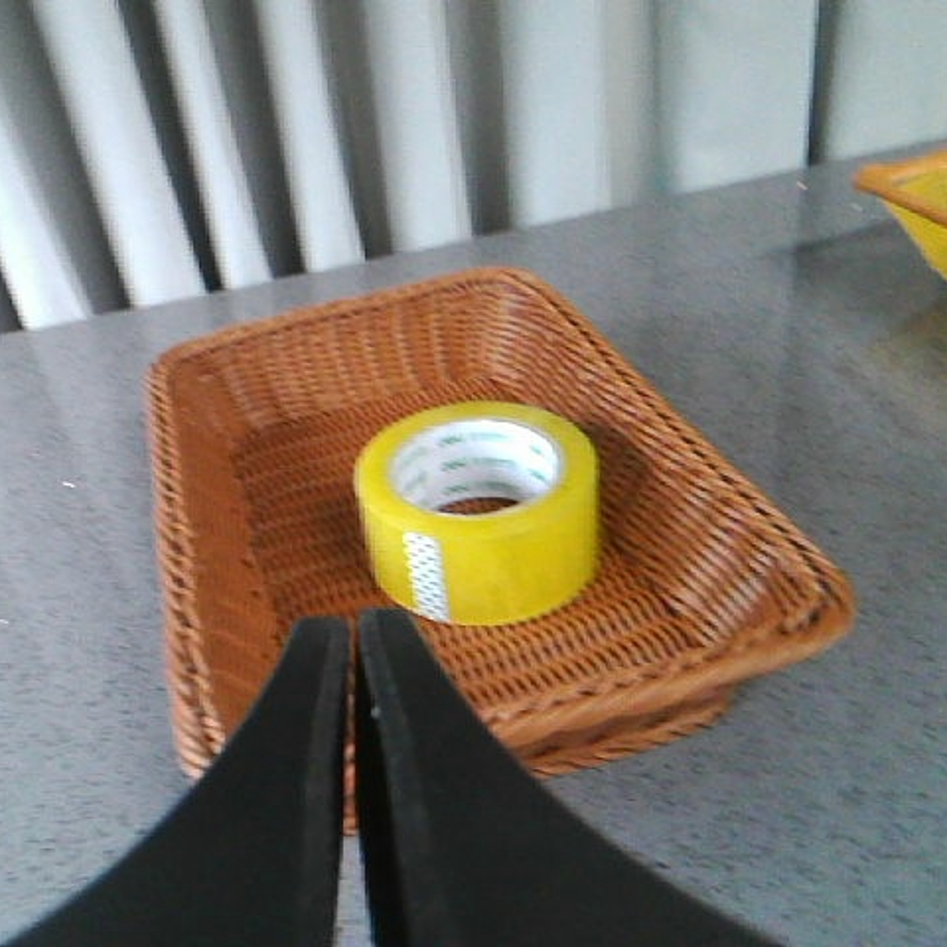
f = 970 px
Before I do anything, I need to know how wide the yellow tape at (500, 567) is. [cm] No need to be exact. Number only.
10
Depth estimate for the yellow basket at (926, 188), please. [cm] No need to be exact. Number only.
66
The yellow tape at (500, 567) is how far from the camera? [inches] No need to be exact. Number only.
16
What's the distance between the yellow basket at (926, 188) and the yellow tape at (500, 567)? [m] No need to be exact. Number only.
0.47
